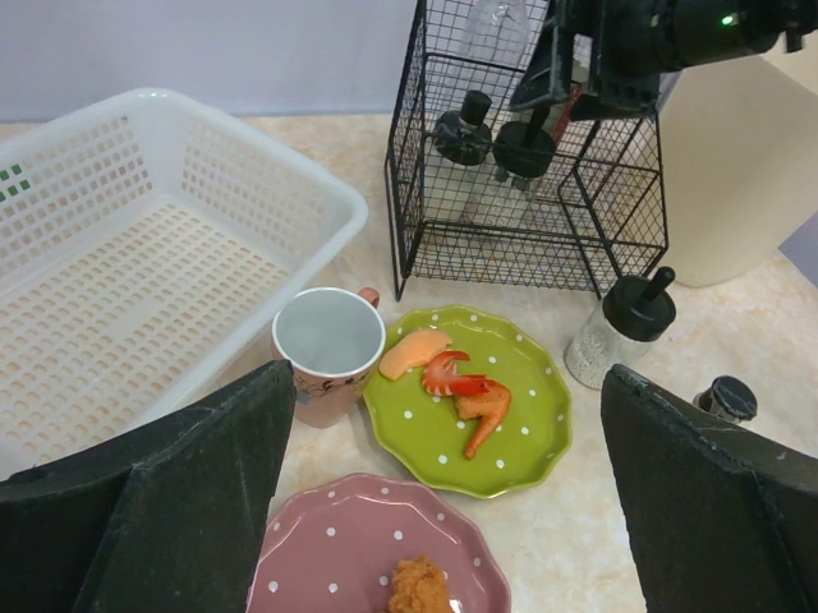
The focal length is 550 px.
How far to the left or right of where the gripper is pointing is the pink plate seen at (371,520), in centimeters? left 5.4 centimetres
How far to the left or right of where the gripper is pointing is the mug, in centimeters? left 9.2 centimetres
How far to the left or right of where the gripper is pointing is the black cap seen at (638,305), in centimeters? right 17.4 centimetres
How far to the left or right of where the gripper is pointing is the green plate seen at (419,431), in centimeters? left 2.0 centimetres
